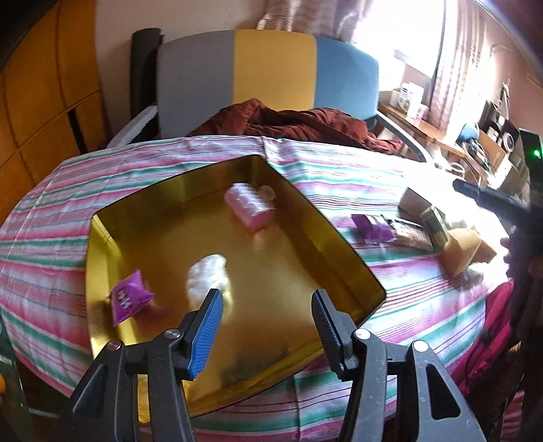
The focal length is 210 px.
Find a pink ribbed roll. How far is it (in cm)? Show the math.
Pixel: (249, 205)
Edge pixels: (229, 187), (266, 223)
Apparent size = √((266 − 229)² + (223 − 187)²) = 52 px
Real size ≈ 7.0 cm
Depth = focal length × real size ÷ apparent size = 210 × 7.0 ÷ 52 = 28.3 cm
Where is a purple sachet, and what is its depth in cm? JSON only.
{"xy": [130, 299], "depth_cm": 17.3}
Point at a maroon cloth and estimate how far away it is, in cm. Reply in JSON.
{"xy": [299, 122], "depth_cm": 54.9}
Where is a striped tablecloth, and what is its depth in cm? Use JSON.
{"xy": [424, 289], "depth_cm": 23.2}
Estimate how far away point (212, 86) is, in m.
0.733
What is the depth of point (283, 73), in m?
0.718
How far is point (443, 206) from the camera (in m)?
0.297
